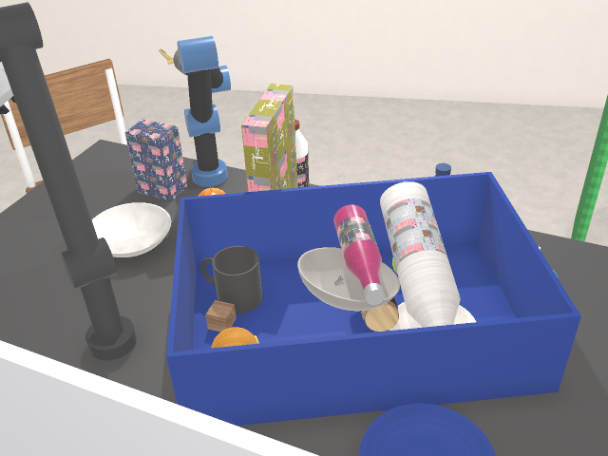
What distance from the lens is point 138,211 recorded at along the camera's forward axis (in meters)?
1.46

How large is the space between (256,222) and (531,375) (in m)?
0.57

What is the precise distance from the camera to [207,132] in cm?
150.8

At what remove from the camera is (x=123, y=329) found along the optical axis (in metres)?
1.16

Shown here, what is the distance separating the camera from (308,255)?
1.14m

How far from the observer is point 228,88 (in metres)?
1.70

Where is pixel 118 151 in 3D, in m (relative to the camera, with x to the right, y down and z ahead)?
(-0.488, -0.201, 1.731)

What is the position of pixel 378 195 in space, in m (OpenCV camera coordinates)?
(0.144, -0.063, 1.275)

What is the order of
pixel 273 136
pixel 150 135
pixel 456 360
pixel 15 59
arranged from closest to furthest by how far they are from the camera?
1. pixel 15 59
2. pixel 456 360
3. pixel 273 136
4. pixel 150 135

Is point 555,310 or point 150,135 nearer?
point 555,310

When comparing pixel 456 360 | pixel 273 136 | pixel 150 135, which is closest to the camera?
pixel 456 360

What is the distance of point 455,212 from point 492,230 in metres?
0.08

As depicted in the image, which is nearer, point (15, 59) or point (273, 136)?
point (15, 59)

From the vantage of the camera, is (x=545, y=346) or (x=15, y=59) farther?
(x=545, y=346)

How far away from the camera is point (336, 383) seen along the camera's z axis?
99.4 cm

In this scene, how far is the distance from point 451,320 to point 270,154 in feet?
1.53

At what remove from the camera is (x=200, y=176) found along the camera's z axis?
1.56 metres

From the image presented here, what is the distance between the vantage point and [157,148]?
1459 mm

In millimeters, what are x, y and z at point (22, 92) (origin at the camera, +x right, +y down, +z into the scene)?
(-400, -192, 936)

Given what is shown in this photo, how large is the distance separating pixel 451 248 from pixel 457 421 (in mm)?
441

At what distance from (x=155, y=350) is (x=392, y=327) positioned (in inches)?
16.49

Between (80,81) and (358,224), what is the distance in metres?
1.62

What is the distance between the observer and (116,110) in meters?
2.50
